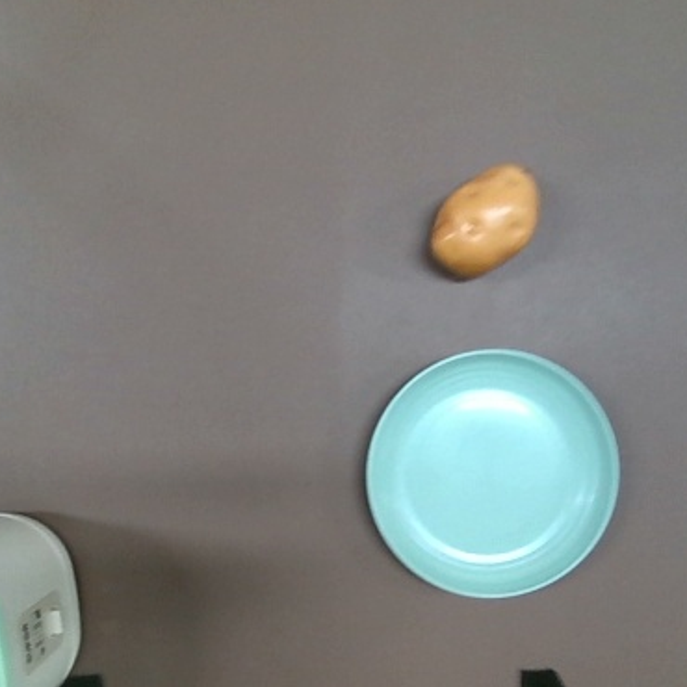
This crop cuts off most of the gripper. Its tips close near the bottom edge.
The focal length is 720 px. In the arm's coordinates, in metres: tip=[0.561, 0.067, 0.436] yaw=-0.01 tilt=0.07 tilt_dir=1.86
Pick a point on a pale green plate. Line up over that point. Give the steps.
Pale green plate: pixel (492, 470)
Going straight down, the gripper lands at: (366, 456)
Gap right in the picture: about 0.101 m
Gap up in the picture: about -0.015 m
Picture right, in the arm's axes = (cos(yaw), sin(yaw)) = (cos(-0.01), sin(-0.01)) = (1.000, -0.010)
Picture up, in the arm's axes = (-sin(yaw), cos(yaw)) = (0.010, 1.000)
Move = gap right * picture right + gap up * picture up = 0.101 * (1.000, -0.010) + (-0.015) * (0.010, 1.000) = (0.101, -0.016) m
Target = tip + move = (0.561, 0.067) + (0.101, -0.016) = (0.662, 0.051) m
Length of the move = sqrt(0.101^2 + (-0.016)^2) = 0.102 m
Lined up to begin with (within 0.02 m)? 0.102 >= 0.02, so no
